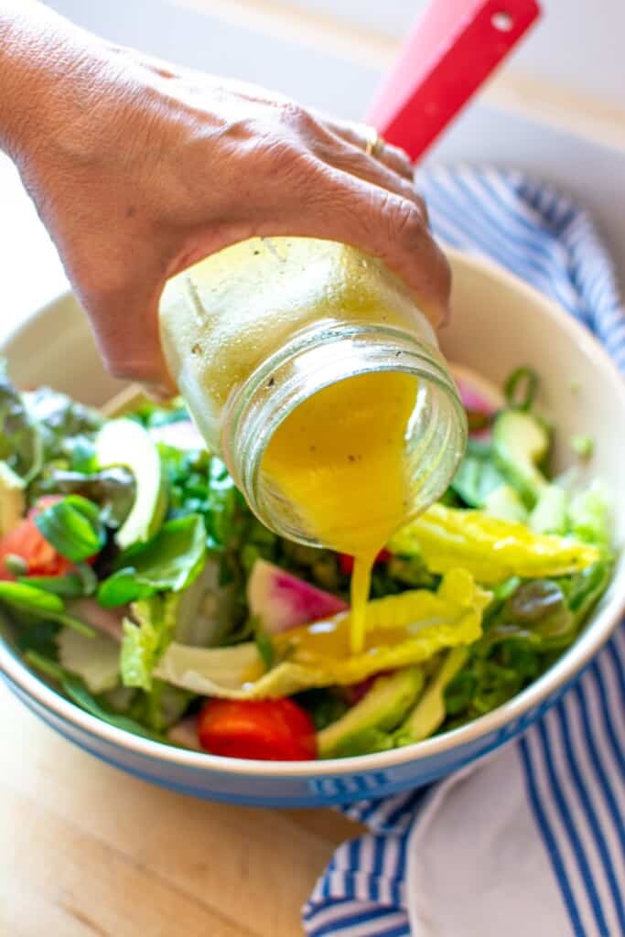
Q: Tell me the width of the glass jar seen at (298, 353) in the real world. (Unit: cm)
A: 8.4
Q: What does the avocado slice seen at (145, 471) measure across in cm?
A: 2.3
Q: How wide is the jar mouth where the fingers would close on it in cm?
A: 7.3
